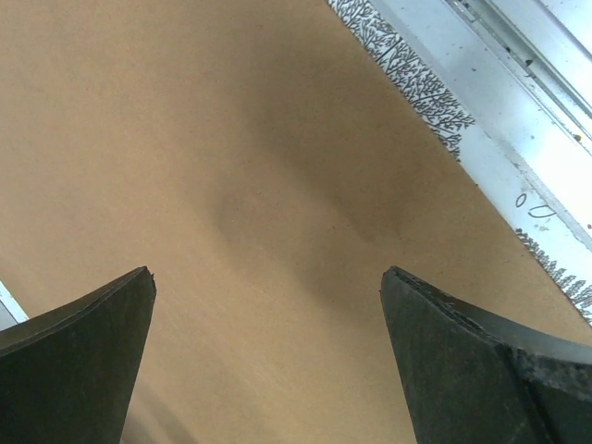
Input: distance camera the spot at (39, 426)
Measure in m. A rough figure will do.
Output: 0.07 metres
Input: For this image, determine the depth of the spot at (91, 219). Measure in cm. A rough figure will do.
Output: 23 centimetres
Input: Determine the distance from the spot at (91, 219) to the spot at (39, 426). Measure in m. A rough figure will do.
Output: 0.18 metres
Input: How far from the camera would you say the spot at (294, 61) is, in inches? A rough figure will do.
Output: 6 inches
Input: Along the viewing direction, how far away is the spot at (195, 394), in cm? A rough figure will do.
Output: 24 centimetres
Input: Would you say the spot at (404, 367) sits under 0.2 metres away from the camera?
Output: yes
